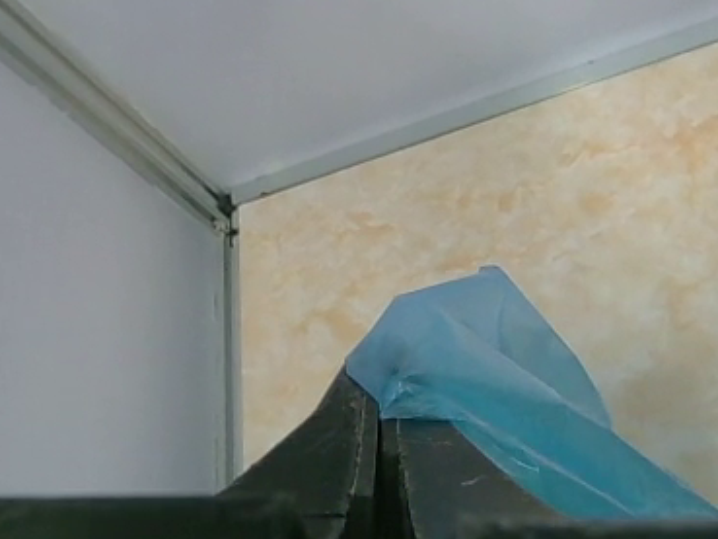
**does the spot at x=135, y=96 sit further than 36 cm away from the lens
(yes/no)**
yes

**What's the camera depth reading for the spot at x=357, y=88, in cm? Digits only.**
69.3

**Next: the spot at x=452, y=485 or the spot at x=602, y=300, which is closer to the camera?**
spot at x=452, y=485

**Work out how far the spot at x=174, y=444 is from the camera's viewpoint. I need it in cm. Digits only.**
65.5

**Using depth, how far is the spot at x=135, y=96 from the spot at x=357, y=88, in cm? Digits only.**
19.8

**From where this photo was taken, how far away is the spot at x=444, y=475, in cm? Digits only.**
8.5

